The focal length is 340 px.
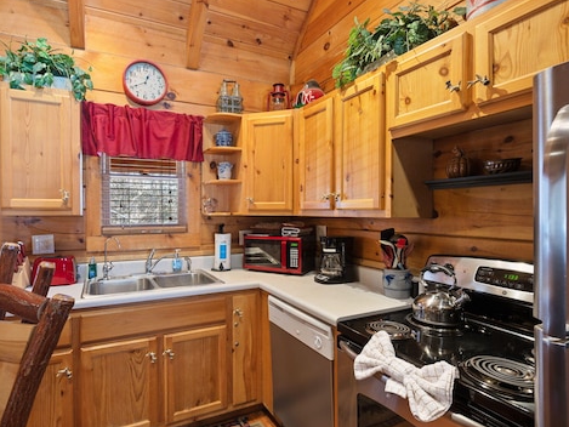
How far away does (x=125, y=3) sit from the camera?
7.44ft

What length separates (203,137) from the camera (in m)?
2.58

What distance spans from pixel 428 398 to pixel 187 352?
138 centimetres

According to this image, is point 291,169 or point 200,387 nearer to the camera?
point 200,387

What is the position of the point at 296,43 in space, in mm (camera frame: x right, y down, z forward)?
(95, -1489, 2933)

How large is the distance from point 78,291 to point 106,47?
1693 mm

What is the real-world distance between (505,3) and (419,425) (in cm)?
143

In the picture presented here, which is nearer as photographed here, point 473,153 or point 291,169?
point 473,153

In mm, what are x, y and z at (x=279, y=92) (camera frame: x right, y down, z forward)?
(-48, -966, 2684)

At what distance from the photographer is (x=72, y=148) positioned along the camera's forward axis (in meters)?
1.88

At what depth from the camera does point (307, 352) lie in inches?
67.5

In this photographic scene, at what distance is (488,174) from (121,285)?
2.17 m

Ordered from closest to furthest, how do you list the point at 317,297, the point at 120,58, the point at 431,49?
the point at 431,49 < the point at 317,297 < the point at 120,58

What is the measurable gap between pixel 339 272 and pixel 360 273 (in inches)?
6.7

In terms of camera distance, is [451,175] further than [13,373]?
Yes

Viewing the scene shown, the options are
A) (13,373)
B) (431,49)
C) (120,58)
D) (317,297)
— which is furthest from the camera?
(120,58)

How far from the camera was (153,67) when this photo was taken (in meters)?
2.41

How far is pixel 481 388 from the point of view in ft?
3.22

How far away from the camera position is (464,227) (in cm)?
171

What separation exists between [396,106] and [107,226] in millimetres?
1997

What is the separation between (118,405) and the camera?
1777 millimetres

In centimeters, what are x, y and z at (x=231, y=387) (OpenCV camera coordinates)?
(-34, 108, 210)

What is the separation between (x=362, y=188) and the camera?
71.6 inches
